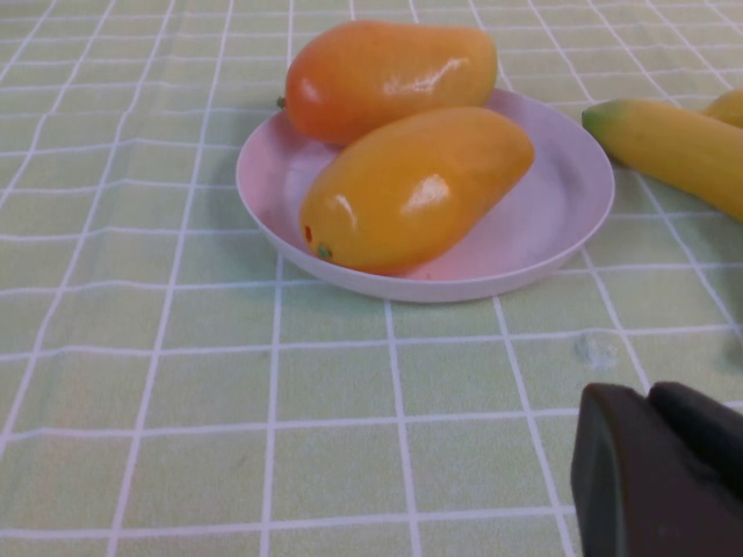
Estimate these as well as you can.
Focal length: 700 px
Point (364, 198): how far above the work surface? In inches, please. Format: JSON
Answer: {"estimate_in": 1.9}
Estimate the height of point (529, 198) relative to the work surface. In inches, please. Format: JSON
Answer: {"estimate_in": 0.0}
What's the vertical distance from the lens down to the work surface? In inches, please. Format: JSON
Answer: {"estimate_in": 8.4}
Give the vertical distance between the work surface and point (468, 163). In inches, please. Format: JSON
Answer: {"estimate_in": 1.9}
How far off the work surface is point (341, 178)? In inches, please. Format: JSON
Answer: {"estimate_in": 2.0}
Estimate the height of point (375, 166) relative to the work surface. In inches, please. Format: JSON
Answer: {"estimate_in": 2.1}
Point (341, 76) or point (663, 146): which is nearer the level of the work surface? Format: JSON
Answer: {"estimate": "point (663, 146)"}
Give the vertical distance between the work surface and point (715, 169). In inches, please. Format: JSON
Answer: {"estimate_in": 1.0}
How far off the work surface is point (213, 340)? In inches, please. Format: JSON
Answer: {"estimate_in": 0.0}
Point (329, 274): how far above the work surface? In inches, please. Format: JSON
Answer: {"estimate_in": 0.6}
